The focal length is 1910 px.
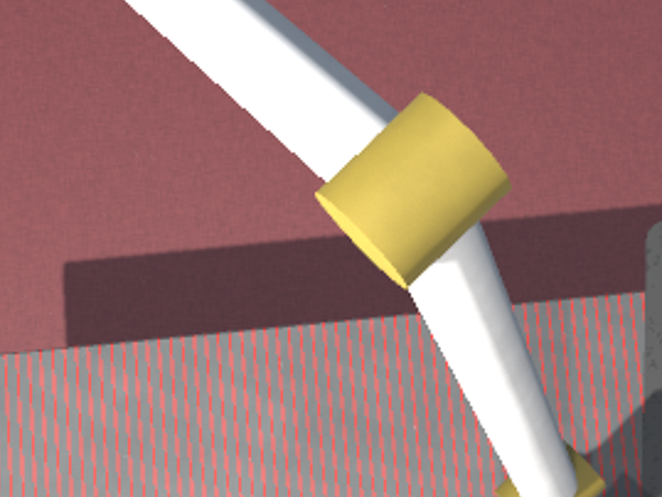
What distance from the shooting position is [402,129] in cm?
82.7

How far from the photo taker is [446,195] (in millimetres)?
818

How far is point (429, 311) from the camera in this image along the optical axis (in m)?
0.949

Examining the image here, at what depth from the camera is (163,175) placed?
7.890ft
